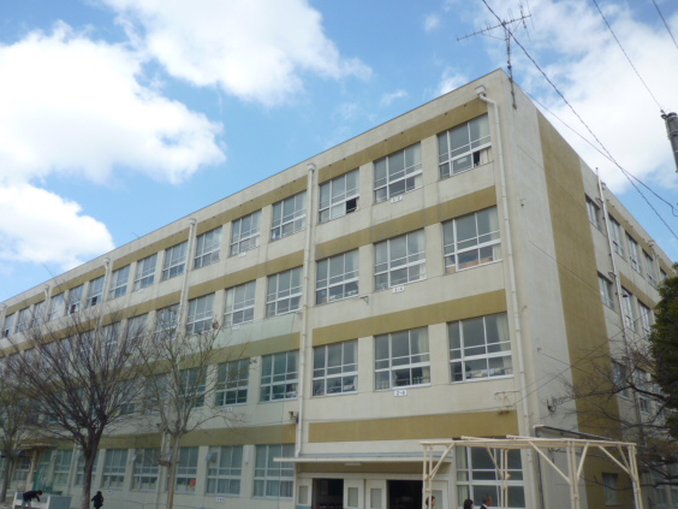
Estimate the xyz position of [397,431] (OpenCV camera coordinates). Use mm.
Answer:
(1935, 5880, 19689)

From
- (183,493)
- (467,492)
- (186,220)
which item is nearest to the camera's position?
(467,492)

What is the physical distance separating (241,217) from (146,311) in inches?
343

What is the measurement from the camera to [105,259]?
38.8 m

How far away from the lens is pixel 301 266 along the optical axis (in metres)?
25.4

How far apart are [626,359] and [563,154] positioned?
28.8ft

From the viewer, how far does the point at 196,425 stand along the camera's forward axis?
2474 cm

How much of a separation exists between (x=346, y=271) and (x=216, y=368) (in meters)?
8.19

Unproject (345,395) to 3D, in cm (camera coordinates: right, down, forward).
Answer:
(24, 516, 2168)

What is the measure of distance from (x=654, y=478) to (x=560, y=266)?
10897mm

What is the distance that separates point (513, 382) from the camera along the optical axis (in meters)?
17.5

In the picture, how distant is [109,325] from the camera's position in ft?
102

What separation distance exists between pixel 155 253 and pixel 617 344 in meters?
24.7

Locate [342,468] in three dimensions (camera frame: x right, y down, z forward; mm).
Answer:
(102, 7516, 20722)

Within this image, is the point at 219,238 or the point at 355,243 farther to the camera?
the point at 219,238

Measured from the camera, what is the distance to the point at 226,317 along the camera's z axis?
2834cm

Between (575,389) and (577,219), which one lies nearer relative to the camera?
(575,389)

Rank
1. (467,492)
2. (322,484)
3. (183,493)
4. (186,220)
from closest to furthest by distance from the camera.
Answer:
(467,492)
(322,484)
(183,493)
(186,220)

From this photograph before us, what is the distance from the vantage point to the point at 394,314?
21.2 meters

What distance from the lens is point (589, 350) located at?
21.6 metres

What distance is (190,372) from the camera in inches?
1085

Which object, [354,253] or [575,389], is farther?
[354,253]

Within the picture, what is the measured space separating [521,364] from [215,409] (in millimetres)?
15000
